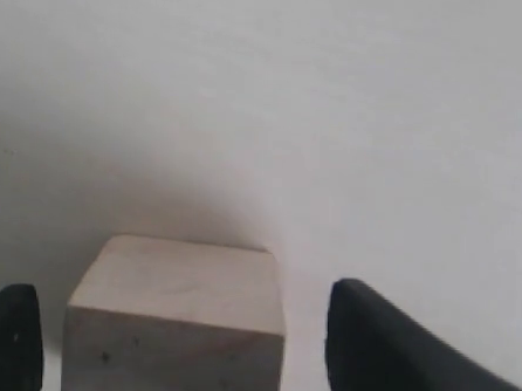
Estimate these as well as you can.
The small wood cube at x=172, y=354 is how far from the camera in cm?
=> 10.3 cm
